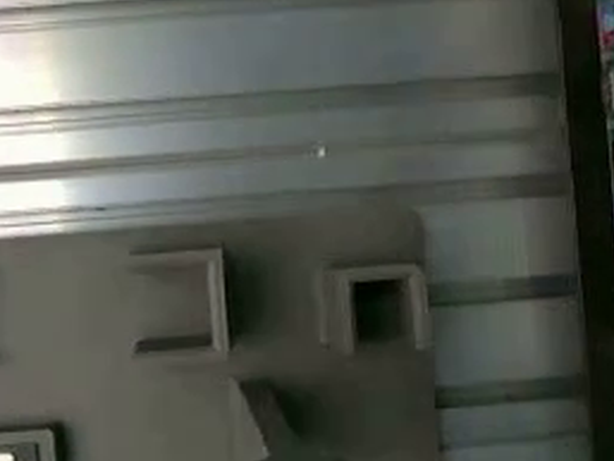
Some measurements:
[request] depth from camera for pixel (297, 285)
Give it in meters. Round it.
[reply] Around 0.36 meters.
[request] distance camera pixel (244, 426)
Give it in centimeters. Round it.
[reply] Somewhere near 32 centimeters.
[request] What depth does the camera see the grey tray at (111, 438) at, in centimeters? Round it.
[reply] Maybe 35 centimeters.
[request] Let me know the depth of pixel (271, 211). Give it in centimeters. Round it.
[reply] Maybe 37 centimeters.
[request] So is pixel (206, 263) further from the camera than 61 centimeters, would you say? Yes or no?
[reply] No
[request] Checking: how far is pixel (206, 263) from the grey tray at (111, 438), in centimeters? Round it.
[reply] That's roughly 8 centimeters.
